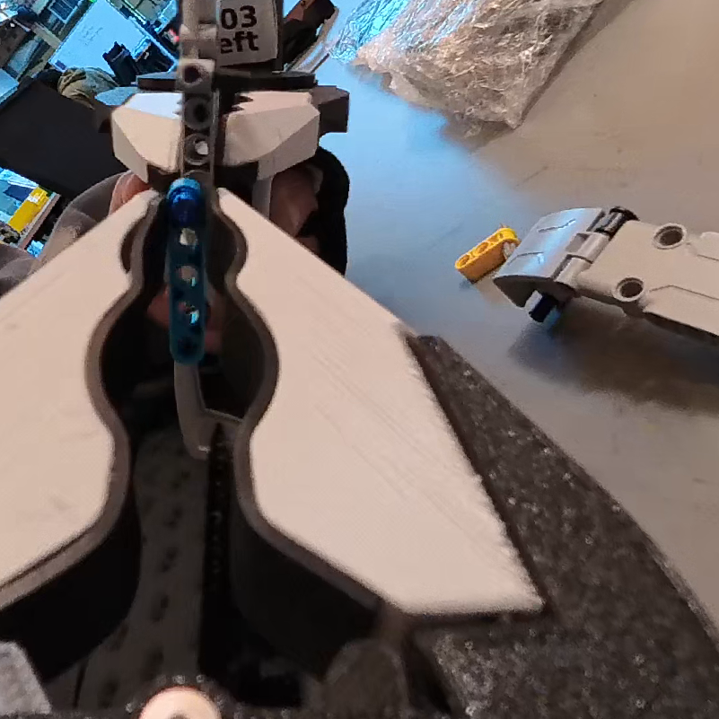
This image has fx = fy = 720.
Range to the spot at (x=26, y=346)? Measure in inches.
Estimated at 3 in.
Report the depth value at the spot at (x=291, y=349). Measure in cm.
The camera is 9 cm from the spot at (x=291, y=349).
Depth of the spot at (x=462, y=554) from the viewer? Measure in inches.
Roughly 3 in.
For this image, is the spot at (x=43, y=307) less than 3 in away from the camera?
No.
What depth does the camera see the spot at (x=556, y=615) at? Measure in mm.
Somewhere near 72 mm.
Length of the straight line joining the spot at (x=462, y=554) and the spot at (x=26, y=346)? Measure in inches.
Somewhere around 2 in.
